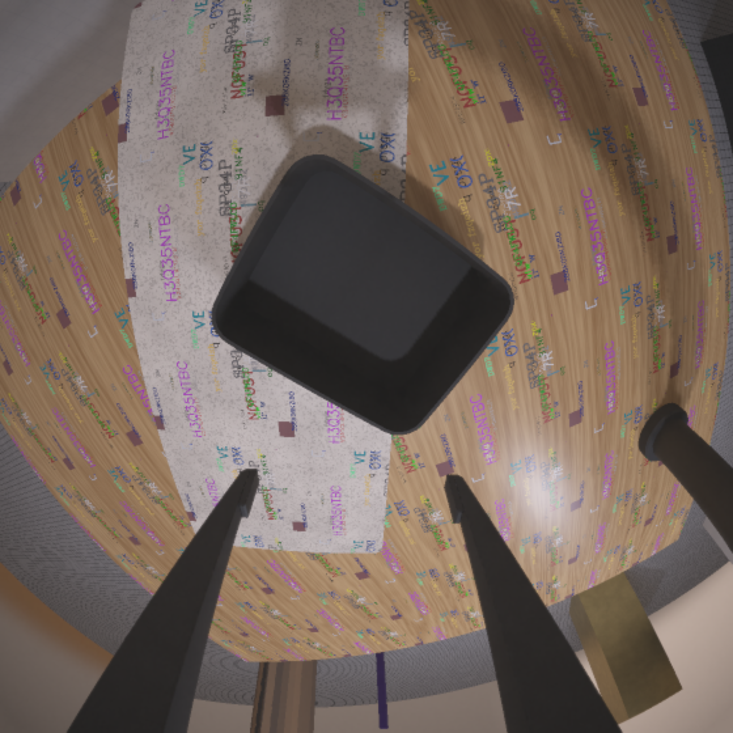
Query: Wrist camera view: which way, up or down, to aim the gripper at the surface at [185, 32]? Tell me briefly.
Result: The gripper should go up.
Query: How far does the TCP still need to travel forward to reach the level of the bin at [359, 297], in centimeters? Tell me briefly.
Result: Looks like 23.7 cm.
Query: Left/right offset of the surface at [185, 32] with respect to the end effector, in centimeters? Tell me briefly.
Result: Close to 16.0 cm left.
Query: how much further does the gripper need to advance to be level with the surface at [385, 335]
Give it in centimeters. Tell me briefly.
Result: Close to 23.8 cm.
Query: Would moving the gripper 16 cm in its pointing direction leave it still before the surface at [185, 32]? (Y/N)
Result: Y
Query: how far sideways is the surface at [385, 335] from the tool tip
Give it in centimeters. Tell me briefly.
Result: Probably 2.5 cm right.
Query: Operator question: is the surface at [255, 443] to the gripper's left in this view? (Y/N)
Result: Y
